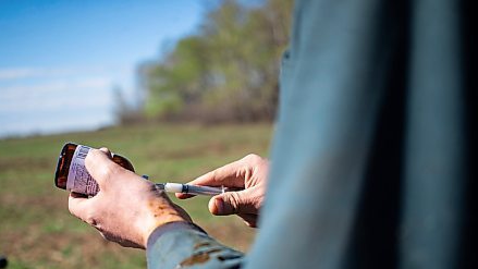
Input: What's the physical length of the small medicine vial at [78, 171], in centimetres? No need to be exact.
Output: Around 12 centimetres
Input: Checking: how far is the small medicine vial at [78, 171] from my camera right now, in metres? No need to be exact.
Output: Around 1.25 metres
